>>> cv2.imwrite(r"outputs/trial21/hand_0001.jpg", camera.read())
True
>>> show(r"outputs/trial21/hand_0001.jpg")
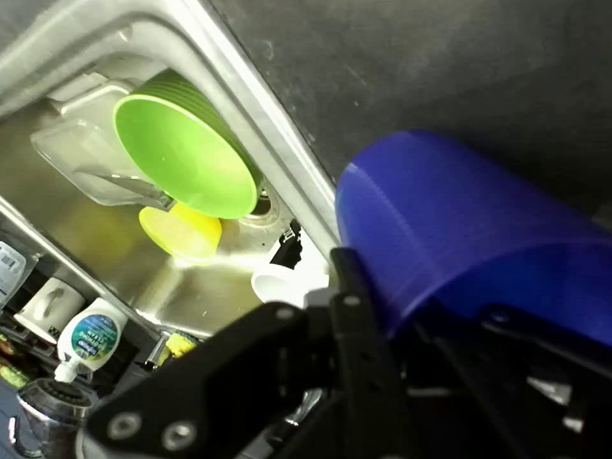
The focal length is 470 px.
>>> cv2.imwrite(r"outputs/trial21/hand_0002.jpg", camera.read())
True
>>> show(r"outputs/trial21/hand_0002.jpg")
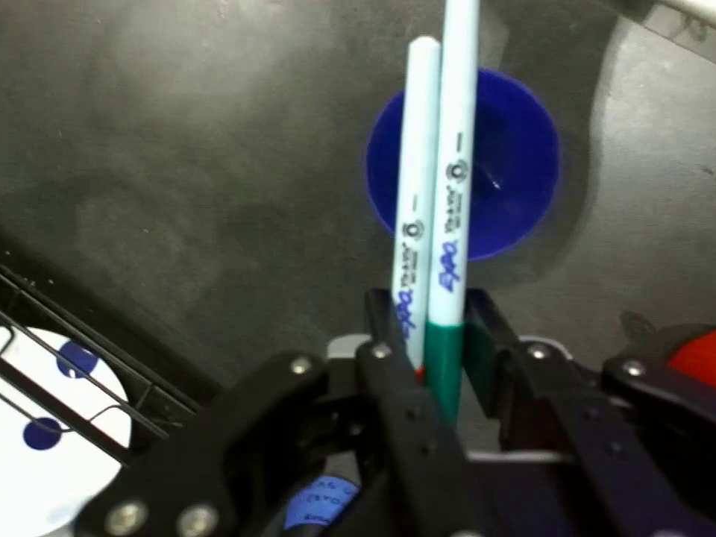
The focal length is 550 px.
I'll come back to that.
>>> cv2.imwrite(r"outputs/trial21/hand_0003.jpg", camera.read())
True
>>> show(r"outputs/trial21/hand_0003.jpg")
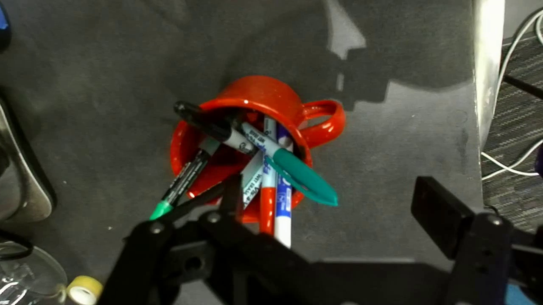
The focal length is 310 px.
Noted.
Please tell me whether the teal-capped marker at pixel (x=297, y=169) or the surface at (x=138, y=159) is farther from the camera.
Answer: surface at (x=138, y=159)
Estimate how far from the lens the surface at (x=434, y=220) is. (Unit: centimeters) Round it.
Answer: 14
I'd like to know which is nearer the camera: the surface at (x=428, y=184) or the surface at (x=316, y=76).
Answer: surface at (x=428, y=184)
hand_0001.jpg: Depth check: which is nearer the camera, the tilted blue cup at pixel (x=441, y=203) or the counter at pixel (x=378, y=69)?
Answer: tilted blue cup
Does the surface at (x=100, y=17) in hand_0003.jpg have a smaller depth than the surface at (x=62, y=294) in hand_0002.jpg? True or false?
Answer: true
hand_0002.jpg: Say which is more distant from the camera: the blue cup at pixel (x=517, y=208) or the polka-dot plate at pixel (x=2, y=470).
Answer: polka-dot plate
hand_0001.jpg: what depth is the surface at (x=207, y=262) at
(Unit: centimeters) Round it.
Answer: 69
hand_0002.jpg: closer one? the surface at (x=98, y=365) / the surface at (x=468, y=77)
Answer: surface at (x=468, y=77)
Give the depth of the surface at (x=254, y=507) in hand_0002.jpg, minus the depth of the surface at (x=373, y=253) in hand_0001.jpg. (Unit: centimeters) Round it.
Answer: -5
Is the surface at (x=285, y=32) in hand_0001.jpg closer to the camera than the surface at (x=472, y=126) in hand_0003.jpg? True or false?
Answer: true
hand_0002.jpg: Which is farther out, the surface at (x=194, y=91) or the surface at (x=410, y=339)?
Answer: surface at (x=194, y=91)
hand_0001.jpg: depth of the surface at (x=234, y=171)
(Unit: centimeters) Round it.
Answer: 40
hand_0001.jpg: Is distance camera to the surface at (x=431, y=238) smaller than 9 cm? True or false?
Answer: false
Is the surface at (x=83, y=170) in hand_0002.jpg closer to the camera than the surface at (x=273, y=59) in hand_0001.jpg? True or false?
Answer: false
